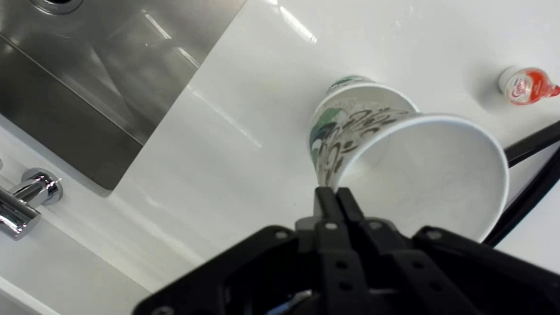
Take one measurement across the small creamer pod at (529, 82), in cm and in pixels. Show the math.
Real size ≈ 3.3 cm
Opposite edges: (529, 67), (529, 104)
Size in pixels = 104 − 67 = 37 px
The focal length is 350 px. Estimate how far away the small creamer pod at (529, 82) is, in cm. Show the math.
Distance = focal length × real size / size in pixels = 350 × 3.3 / 37 = 31.2 cm
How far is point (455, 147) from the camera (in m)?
0.20
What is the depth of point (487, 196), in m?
0.20
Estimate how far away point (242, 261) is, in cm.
10.5
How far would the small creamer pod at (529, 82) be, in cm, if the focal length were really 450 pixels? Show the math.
Distance = focal length × real size / size in pixels = 450 × 3.3 / 37 = 40.1 cm
